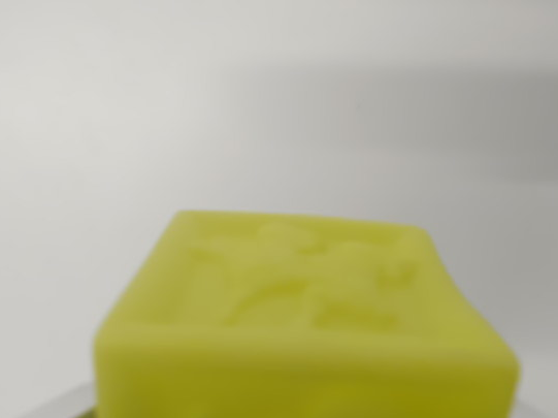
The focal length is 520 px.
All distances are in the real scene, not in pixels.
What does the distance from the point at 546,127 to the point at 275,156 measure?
161mm

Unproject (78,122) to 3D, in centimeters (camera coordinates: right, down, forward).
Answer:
(-11.8, -5.1, 31.7)

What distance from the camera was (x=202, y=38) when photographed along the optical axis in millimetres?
301

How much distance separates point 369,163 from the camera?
0.32 m

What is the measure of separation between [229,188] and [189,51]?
0.271 feet

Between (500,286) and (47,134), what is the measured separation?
29.6 centimetres

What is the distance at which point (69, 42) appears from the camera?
306 mm

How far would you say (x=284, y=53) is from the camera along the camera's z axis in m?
0.30

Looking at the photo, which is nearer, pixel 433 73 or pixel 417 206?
pixel 433 73

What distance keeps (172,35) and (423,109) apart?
0.494 ft

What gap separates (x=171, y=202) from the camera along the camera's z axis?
32.7 centimetres

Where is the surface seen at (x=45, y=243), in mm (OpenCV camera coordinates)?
(-147, 22, 338)

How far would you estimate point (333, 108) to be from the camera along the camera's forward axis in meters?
0.31

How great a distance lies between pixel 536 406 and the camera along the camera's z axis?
0.35 metres

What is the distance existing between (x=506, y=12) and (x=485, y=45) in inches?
0.80

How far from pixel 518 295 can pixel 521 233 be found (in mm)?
42

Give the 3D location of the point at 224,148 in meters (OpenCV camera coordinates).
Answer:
(-0.033, -0.037, 0.317)

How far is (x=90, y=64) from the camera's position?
308mm

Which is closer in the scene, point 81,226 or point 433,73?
point 433,73

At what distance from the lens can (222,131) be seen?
31.5 centimetres

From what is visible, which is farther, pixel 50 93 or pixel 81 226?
pixel 81 226
